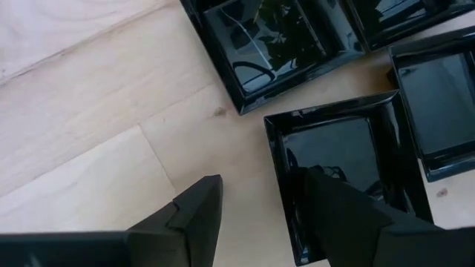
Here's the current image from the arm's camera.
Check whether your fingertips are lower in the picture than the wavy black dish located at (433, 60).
Yes

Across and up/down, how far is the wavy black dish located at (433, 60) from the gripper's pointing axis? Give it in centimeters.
Right 8.4 cm, up 5.0 cm

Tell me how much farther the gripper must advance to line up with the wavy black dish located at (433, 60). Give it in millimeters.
25 mm

